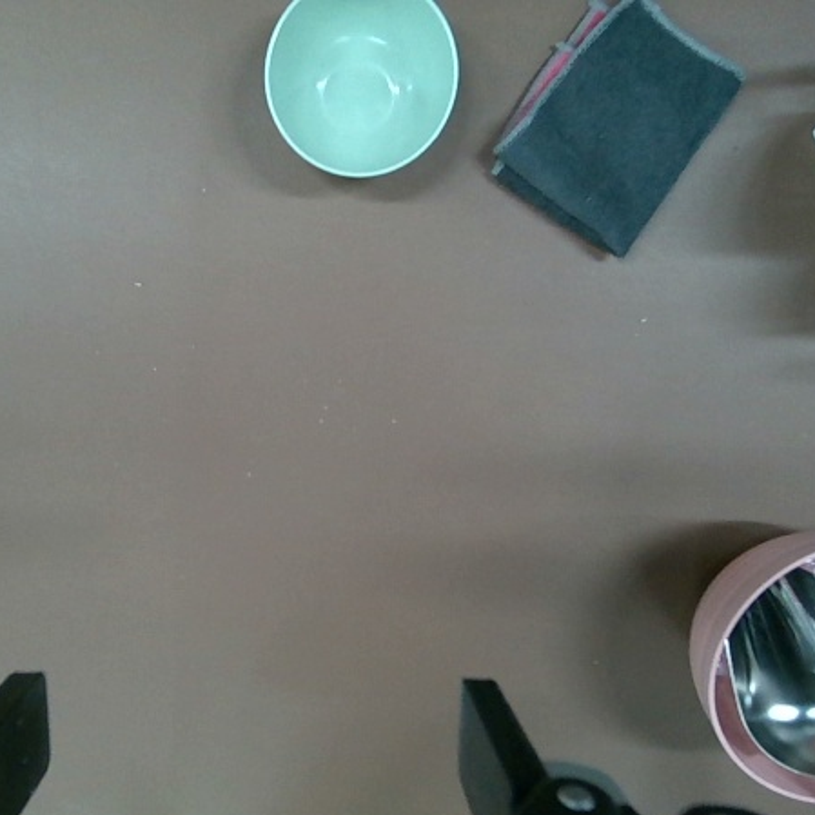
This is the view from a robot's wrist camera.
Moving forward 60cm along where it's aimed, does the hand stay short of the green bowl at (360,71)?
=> Nope.
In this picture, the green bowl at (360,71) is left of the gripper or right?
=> For the green bowl at (360,71), it's right.
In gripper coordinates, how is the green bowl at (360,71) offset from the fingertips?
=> Move the gripper 5.1cm right, 27.2cm up and 34.6cm forward.
